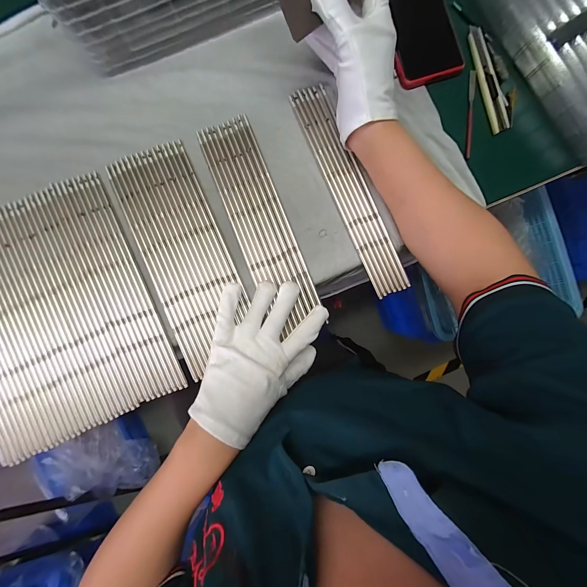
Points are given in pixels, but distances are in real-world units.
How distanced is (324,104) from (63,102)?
298 mm

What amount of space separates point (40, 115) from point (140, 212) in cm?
16.1

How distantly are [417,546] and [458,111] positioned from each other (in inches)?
16.16

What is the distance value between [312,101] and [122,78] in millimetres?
214

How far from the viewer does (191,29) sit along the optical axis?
0.287 metres

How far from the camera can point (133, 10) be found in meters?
0.251

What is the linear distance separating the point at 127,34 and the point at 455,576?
490mm

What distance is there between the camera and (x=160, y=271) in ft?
0.966

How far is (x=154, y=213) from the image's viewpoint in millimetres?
296

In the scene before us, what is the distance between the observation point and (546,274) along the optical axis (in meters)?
0.624

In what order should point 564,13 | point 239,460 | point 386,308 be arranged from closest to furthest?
point 239,460 < point 564,13 < point 386,308

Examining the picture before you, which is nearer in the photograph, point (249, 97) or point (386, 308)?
point (249, 97)

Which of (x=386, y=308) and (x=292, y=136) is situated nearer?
(x=292, y=136)

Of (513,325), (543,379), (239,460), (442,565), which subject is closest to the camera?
(442,565)

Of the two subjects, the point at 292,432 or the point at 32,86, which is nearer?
the point at 292,432

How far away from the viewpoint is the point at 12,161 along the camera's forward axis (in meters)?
0.296

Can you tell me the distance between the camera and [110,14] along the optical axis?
0.248m

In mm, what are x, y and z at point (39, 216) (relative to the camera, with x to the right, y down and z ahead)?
(-276, -84, 289)

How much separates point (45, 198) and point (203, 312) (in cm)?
21.1

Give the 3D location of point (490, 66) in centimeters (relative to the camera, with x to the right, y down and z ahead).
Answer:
(23.1, -26.6, 31.1)

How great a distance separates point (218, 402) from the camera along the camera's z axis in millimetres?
240

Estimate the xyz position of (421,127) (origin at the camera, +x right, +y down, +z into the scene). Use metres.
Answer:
(0.148, -0.192, 0.307)

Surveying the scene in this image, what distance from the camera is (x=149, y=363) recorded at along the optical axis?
0.952 ft
